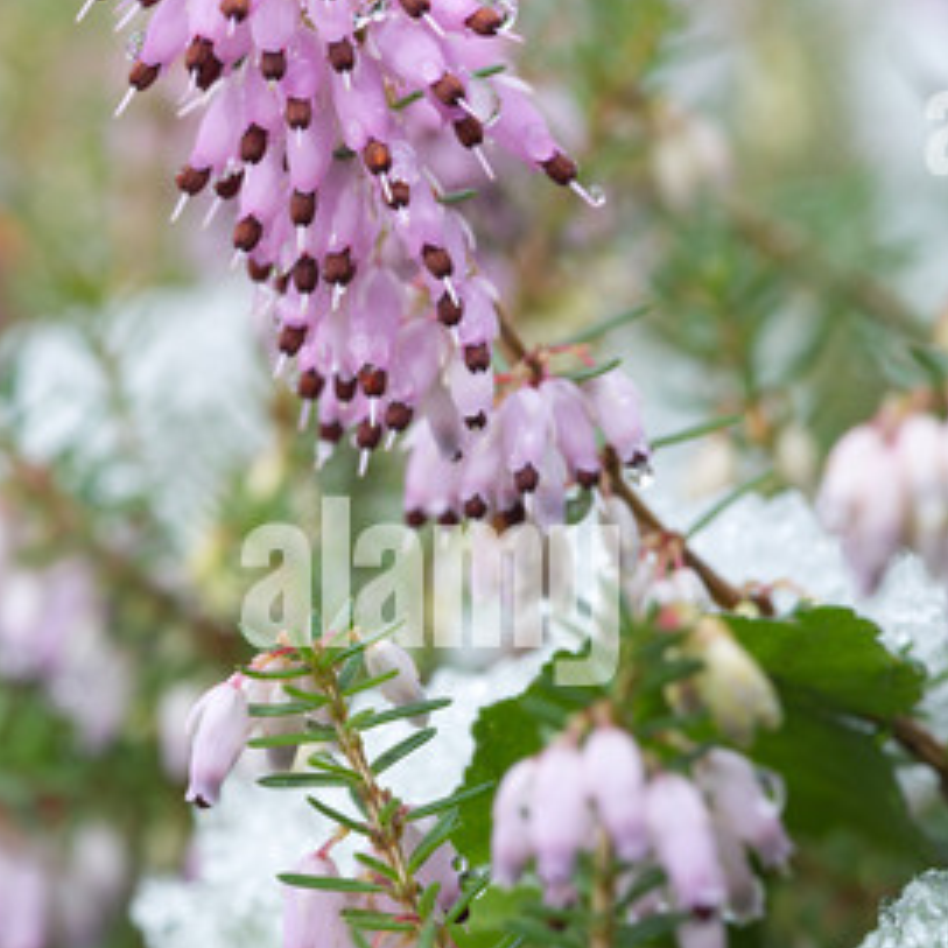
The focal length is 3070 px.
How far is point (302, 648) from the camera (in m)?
0.20
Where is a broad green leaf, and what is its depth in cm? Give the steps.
Pixel: (834, 662)
Edges: (729, 620), (921, 697)
Span in pixels = √((921 - 729)² + (697 - 620)²) = 207 px
Physical span ≈ 1.6 cm
Distance = focal length · physical span / span in pixels = 3070 · 1.6 / 207 = 23.7 cm
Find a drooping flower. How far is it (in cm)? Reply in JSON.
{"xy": [358, 169], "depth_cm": 21.1}
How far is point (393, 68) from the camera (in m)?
0.20
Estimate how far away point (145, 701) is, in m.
0.33
